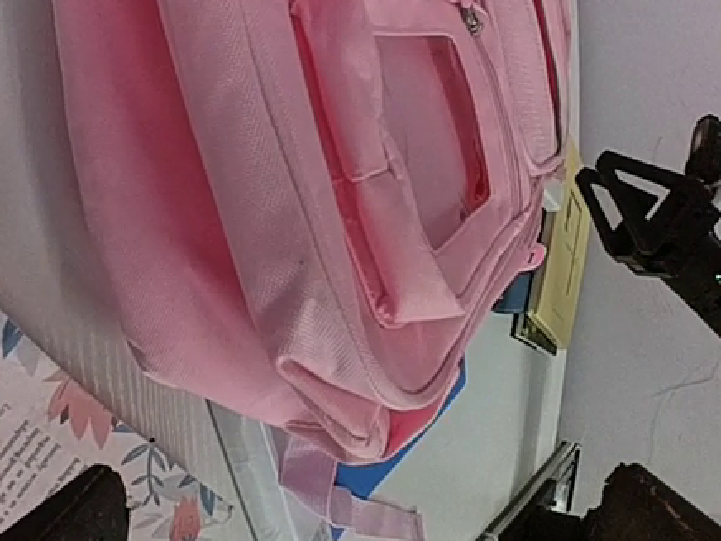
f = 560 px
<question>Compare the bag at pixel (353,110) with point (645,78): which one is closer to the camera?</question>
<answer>the bag at pixel (353,110)</answer>
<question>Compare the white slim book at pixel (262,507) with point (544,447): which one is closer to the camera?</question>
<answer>the white slim book at pixel (262,507)</answer>
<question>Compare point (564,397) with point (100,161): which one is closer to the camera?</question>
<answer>point (100,161)</answer>
